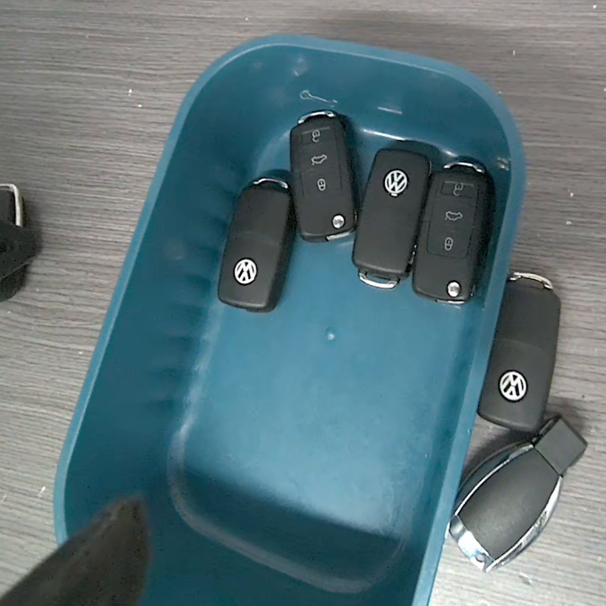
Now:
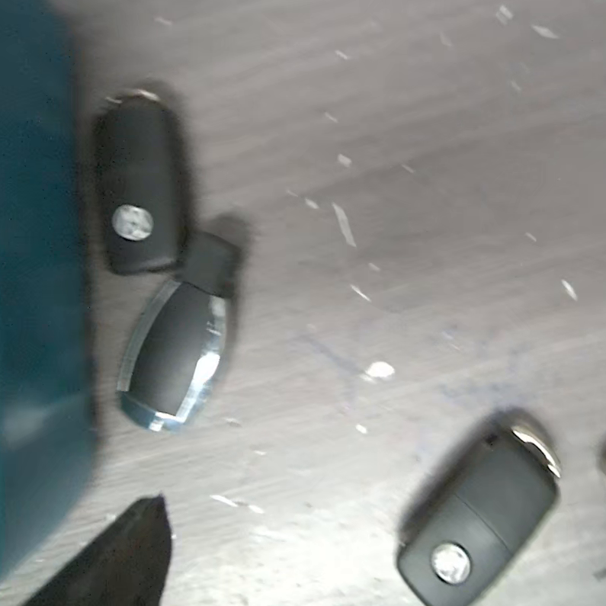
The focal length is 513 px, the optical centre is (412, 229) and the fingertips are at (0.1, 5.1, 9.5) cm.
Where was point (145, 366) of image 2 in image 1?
[478, 500]
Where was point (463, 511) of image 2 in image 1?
out of view
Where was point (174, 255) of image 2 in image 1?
[535, 425]
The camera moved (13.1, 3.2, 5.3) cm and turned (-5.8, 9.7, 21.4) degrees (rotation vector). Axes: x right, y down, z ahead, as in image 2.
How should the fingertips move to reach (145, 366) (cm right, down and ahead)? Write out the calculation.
In image 1: (478, 500)
Lens distortion: small
Corrected for the turn = (478, 500) rotated by (5.8, -9.7, -21.4) degrees = (471, 409)
Disparity in x = 471 - 145 = 326 px
Pixels from centre = 471 - 412 = 59 px
Depth = (focal length * move right - pixels from centre * move ahead) / disparity = (513 * 13.1 - 59 * 5.3) / 326 = (6720.3 - 312.7) / 326 = 6407.6 / 326 = 19.7 cm
Right of the camera: about -10.2 cm
Down from the camera: about 4.9 cm
From the fingertips = (right, down, depth) - fingertips = (-10.2, 4.9, 19.7) - (0.1, 5.1, 9.5) = (-10.3, -0.2, 10.2) cm
Between the fingers? no
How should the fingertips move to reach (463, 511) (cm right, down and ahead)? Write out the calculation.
In image 1: out of view, so can't triangulate
Depth: about 18.6 cm
Right of the camera: about 1.9 cm
Down from the camera: about 9.5 cm
From the fingertips = (right, down, depth) - fingertips = (1.9, 9.5, 18.6) - (0.1, 5.1, 9.5) = (1.8, 4.4, 9.1) cm
Between the fingers? no
